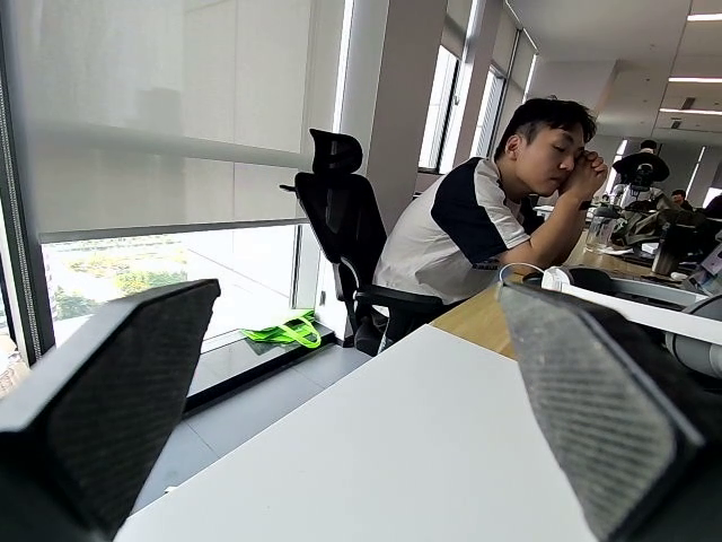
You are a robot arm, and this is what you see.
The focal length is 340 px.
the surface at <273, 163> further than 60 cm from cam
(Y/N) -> Y.
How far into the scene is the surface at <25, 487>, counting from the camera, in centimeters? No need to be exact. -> Approximately 4 cm.
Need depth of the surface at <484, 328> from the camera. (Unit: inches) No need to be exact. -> The depth is 21 in.
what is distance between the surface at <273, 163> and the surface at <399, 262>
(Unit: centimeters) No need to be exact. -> My estimate is 69 cm.
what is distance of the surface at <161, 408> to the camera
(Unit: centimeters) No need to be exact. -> It's 7 cm away.
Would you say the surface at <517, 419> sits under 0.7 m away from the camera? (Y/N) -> Y.
